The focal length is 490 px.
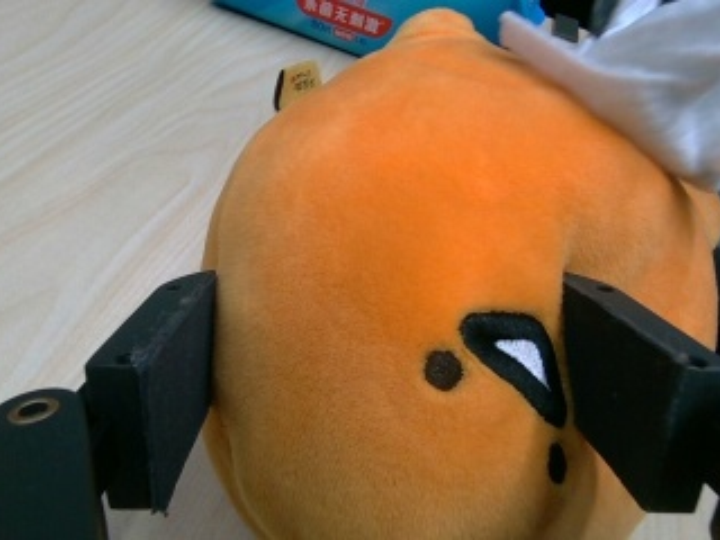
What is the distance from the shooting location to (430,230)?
3.14 inches

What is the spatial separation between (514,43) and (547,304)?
0.175 ft

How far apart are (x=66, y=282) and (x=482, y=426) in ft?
0.50

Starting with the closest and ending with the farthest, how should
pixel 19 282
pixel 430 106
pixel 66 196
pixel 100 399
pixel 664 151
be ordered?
pixel 100 399, pixel 430 106, pixel 664 151, pixel 19 282, pixel 66 196

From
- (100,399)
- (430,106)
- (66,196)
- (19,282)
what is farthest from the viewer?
(66,196)

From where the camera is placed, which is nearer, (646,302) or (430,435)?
(430,435)

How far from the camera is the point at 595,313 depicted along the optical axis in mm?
80

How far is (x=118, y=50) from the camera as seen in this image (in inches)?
10.24

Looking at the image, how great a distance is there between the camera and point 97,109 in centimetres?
22.6

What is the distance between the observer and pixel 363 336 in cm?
7.5

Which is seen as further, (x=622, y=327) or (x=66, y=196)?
(x=66, y=196)

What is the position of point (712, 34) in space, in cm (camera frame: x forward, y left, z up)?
(10.0, -7.0, 4.7)

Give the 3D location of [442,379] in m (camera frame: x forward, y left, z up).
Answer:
(0.075, -0.012, -0.017)

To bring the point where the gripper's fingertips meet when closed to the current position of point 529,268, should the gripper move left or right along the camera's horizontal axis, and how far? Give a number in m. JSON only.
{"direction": "right", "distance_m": 0.025}

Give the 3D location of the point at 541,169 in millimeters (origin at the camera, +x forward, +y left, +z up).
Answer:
(90, -33, 18)

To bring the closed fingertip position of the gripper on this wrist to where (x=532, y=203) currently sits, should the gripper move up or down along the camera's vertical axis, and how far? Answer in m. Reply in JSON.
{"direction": "up", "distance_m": 0.019}

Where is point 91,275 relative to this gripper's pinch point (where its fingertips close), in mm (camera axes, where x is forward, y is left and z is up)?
(54, 99, 6)

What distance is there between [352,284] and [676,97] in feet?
0.28

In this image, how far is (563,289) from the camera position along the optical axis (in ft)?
0.29

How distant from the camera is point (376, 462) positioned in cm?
7.1

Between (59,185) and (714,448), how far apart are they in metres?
0.22

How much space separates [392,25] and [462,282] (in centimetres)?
25.2

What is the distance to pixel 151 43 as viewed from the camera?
10.68 inches

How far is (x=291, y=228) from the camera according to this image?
8.0 centimetres

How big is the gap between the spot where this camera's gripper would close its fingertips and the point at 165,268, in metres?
0.10

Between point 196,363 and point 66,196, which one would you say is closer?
point 196,363
